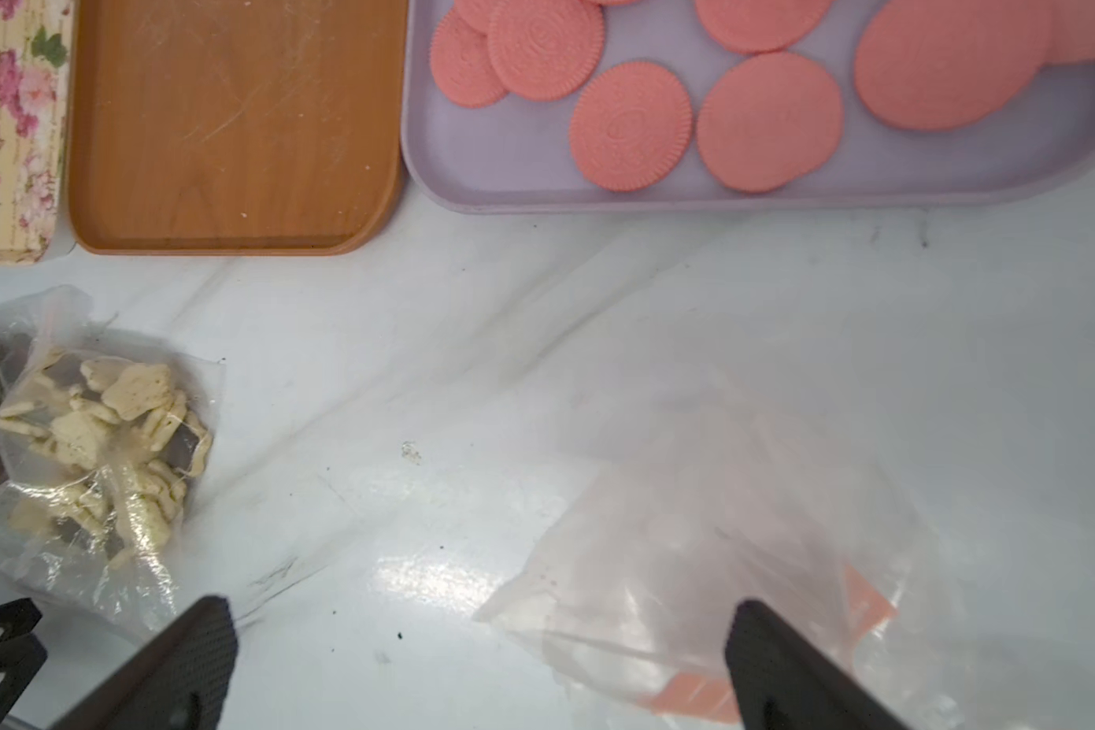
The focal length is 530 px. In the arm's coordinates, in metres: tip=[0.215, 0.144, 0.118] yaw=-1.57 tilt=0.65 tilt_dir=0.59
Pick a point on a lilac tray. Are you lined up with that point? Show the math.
Lilac tray: pixel (490, 157)
Going straight down, the gripper lands at: (597, 502)
Offset right in the picture ≈ -0.041 m
Offset up in the picture ≈ 0.125 m
Picture right, in the arm's axes = (cos(yaw), sin(yaw)) = (cos(-1.57), sin(-1.57)) = (0.001, -1.000)
Picture up, in the arm's axes = (-sin(yaw), cos(yaw)) = (1.000, 0.001)
Move = offset right × picture right + offset up × picture up = -0.041 × (0.001, -1.000) + 0.125 × (1.000, 0.001) = (0.125, 0.041) m
Target = tip + move = (0.215, 0.144) + (0.125, 0.041) = (0.340, 0.185) m
Distance to move = √(0.125² + 0.041²) = 0.132 m
Lined up (within 0.02 m)? 0.132 ≥ 0.02, so no
